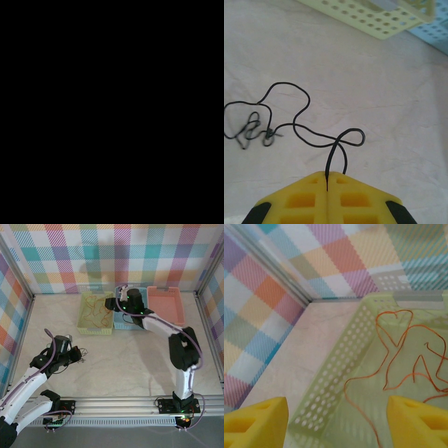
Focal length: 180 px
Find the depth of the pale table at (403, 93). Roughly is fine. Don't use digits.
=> thirty-two centimetres
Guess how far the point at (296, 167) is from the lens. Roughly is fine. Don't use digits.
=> twenty-one centimetres
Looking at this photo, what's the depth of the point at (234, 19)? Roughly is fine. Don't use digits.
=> nineteen centimetres
